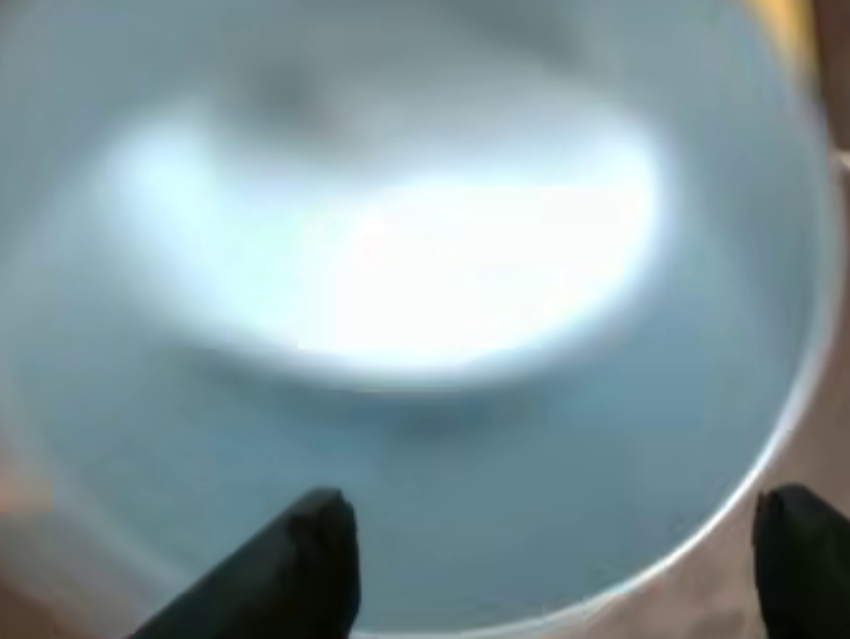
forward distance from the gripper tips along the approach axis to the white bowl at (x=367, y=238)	6.7 centimeters
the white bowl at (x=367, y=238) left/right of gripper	left
